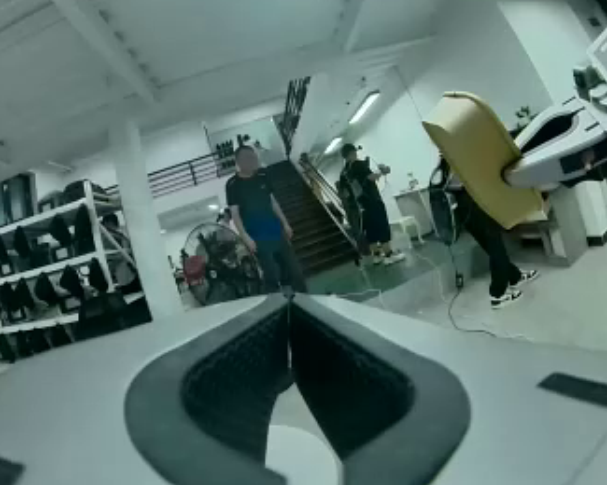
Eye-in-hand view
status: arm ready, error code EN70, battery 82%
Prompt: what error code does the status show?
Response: EN70

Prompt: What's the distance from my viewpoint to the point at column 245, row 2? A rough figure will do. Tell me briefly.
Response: That's 1.5 m.

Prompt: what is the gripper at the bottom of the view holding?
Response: nothing

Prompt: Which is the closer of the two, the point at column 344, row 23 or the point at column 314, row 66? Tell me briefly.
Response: Pretty sure it's the point at column 344, row 23.

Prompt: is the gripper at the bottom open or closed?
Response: it looks closed, with the finger tips meeting.

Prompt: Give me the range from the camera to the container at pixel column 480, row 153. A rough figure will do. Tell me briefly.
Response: About 0.3 m.

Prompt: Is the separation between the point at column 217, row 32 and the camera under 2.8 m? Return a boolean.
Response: true

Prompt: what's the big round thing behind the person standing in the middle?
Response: a large fan

